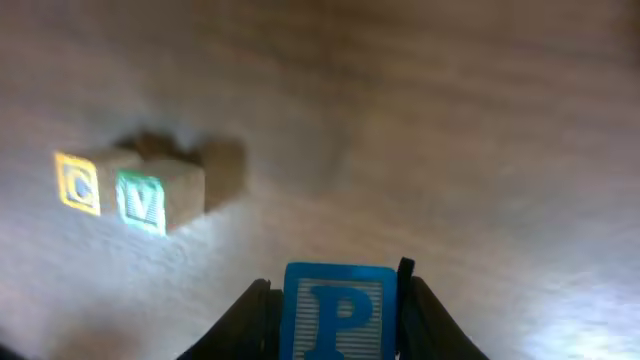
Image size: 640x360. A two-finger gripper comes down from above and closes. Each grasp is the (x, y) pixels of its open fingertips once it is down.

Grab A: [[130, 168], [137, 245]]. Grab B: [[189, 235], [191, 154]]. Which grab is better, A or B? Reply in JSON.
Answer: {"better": "B", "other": "finger_hits_object"}

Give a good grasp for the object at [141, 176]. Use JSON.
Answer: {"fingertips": [[151, 240], [153, 120]]}

